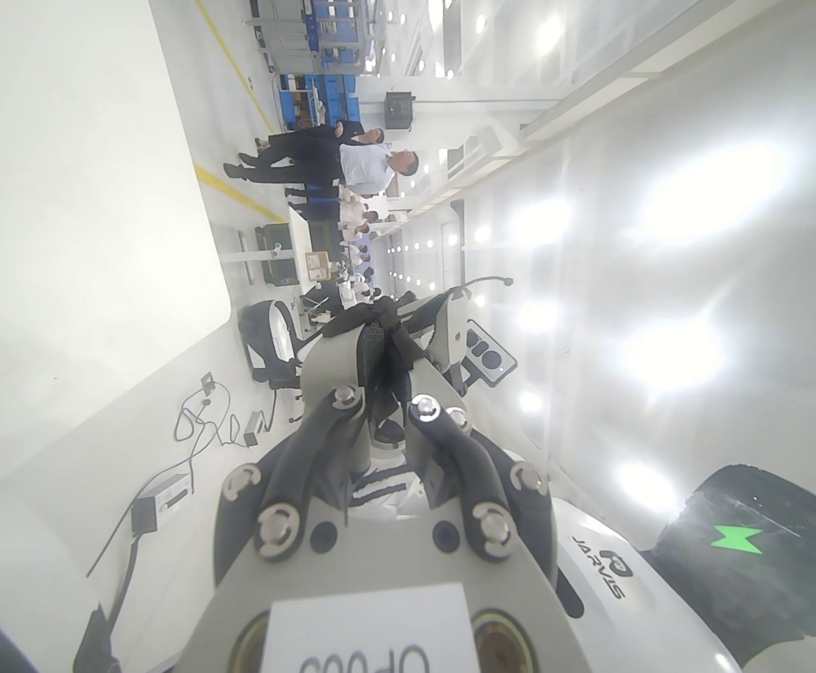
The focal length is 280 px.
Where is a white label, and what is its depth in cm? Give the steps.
Location: (417, 629)
Endpoints: (268, 628), (470, 628)
Apparent size = 470 - 268 = 202 px
True size: about 3.4 cm
Distance from the camera = focal length * true size / apparent size = 280 * 3.4 / 202 = 4.7 cm
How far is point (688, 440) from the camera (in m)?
3.320
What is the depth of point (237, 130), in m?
2.916
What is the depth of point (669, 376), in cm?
344.8
